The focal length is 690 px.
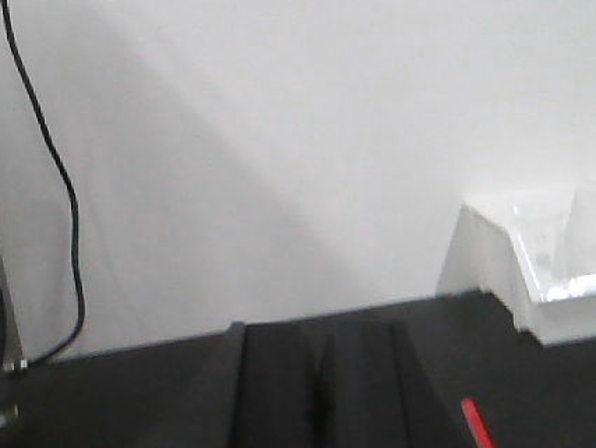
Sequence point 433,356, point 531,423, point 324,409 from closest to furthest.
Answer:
1. point 324,409
2. point 531,423
3. point 433,356

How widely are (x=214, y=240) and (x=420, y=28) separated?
1.200 feet

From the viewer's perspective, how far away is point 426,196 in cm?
86.6

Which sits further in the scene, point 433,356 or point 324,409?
point 433,356

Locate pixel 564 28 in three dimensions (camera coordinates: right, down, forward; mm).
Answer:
(327, -240, 828)

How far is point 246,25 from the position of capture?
0.821 meters

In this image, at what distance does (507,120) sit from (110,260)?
0.525m

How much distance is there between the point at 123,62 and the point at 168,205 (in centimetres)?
18.1

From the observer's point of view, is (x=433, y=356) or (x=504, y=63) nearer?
(x=433, y=356)

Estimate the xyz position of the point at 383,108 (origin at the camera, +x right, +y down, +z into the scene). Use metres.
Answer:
(0.106, -0.144, 0.843)

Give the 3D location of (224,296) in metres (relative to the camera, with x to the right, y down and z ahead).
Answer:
(-0.094, 0.092, 0.883)

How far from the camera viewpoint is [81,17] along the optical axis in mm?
816

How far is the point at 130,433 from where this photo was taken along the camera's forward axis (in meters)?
0.655

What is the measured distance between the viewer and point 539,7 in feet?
2.699

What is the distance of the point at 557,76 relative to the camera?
84.0cm

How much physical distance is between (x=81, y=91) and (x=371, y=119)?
35.3cm

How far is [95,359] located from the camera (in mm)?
867

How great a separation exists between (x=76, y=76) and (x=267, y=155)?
24.6cm

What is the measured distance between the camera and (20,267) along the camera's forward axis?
868 millimetres

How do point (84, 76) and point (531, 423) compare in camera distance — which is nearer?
point (531, 423)

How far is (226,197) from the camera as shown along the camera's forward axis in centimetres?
86.0

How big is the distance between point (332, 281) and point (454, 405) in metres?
0.307

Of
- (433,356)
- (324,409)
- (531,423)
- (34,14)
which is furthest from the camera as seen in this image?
(34,14)
